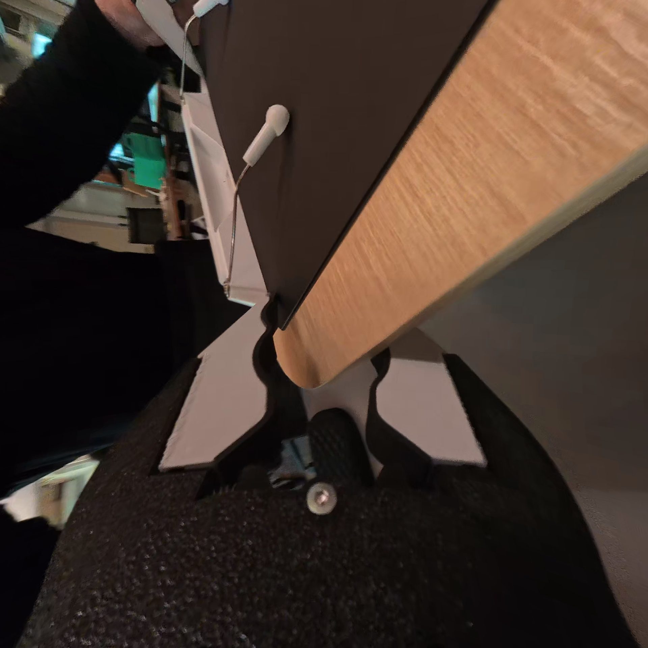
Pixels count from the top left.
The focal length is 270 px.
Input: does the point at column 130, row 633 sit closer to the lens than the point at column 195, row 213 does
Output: yes
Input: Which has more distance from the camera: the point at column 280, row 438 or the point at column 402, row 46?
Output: the point at column 280, row 438
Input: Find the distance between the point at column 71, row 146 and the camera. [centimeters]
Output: 35.5 centimeters
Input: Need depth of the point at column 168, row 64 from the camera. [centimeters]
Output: 31.8 centimeters
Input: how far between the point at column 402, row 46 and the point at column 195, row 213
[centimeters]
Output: 412.7 centimeters
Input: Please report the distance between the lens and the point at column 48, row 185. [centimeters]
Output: 38.0 centimeters
